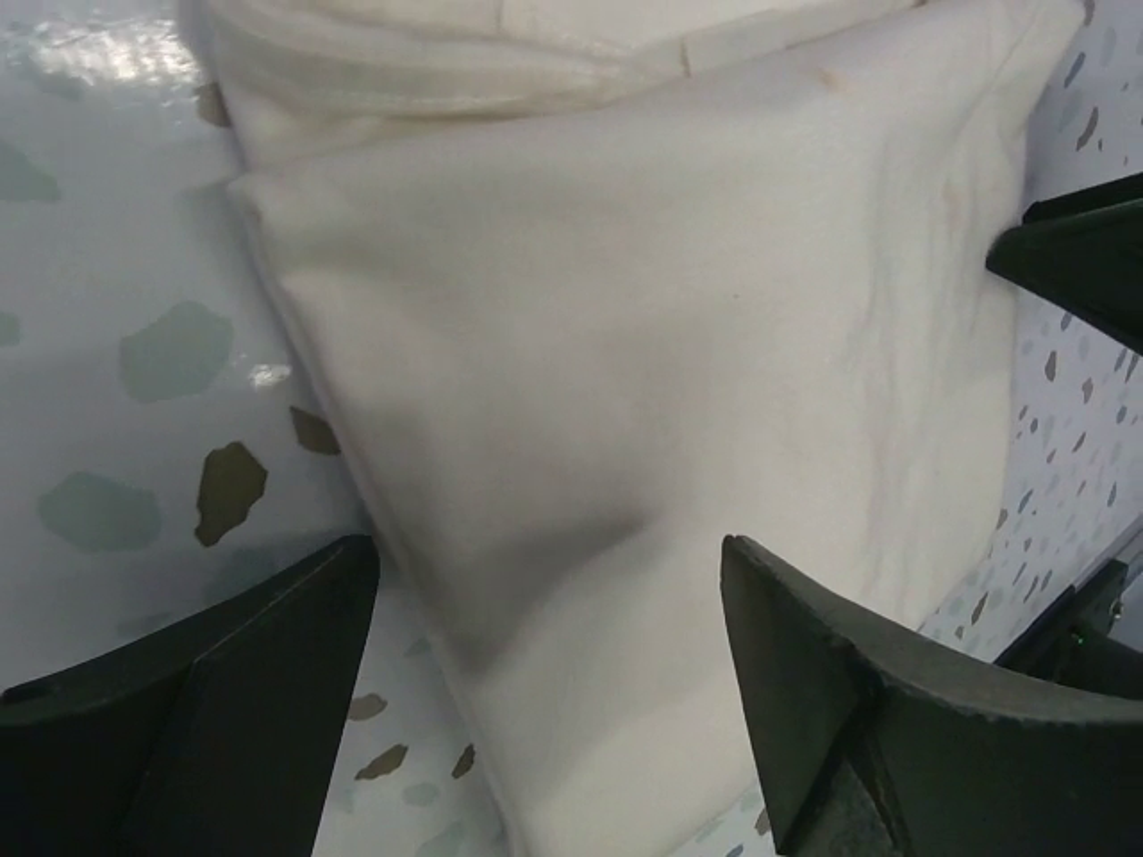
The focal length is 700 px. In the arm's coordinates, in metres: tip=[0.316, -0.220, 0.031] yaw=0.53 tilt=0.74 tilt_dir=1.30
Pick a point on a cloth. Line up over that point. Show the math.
Cloth: at (633, 322)
Where the gripper would land: (532, 539)
Error right in the image: about 0.028 m
Error up in the image: about 0.045 m
Image right, in the arm's axes = (cos(yaw), sin(yaw)) = (cos(0.53), sin(0.53)) = (0.863, 0.506)
Image up, in the arm's axes = (-sin(yaw), cos(yaw)) = (-0.506, 0.863)
Move = error right * image right + error up * image up = 0.028 * (0.863, 0.506) + 0.045 * (-0.506, 0.863) = (0.001, 0.053) m
Target = tip + move = (0.316, -0.220) + (0.001, 0.053) = (0.317, -0.167) m
Length of the move = sqrt(0.001^2 + 0.053^2) = 0.053 m
Lined up to begin with (within 0.02 m)? 0.053 >= 0.02, so no
